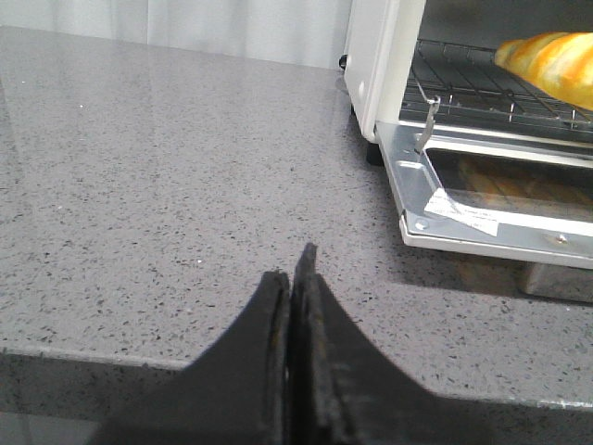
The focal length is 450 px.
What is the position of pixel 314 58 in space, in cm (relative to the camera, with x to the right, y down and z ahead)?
(2.8, -23.4, 74.6)

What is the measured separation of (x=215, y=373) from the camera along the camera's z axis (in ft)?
0.228

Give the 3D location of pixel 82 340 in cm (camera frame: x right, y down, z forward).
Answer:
(-8.8, 5.7, 18.8)

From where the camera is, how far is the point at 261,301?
0.102 meters

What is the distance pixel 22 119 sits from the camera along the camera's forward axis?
39.7 cm

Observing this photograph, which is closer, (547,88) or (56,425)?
(56,425)

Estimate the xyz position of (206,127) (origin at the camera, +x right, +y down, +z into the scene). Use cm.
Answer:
(-8.6, -7.1, 43.1)

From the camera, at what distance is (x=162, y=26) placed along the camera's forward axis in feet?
2.381

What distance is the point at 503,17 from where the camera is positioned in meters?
0.559

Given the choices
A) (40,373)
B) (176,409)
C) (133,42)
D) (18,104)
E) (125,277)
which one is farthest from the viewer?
(133,42)

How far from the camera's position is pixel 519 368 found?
20.2cm

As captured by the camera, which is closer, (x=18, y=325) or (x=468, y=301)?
(x=18, y=325)

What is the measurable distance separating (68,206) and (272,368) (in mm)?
246

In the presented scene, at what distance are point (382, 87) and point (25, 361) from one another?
0.289 metres

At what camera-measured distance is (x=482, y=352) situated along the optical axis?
20.8cm

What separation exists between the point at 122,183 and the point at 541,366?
0.267m

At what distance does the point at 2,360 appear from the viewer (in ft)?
0.587

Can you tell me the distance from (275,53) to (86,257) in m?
0.579

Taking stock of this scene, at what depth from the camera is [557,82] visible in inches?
13.02

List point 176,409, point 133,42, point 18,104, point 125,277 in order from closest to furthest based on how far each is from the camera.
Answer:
point 176,409, point 125,277, point 18,104, point 133,42

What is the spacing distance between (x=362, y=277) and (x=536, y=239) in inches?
3.63

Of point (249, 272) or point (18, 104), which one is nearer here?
point (249, 272)

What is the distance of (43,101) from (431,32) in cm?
44.5
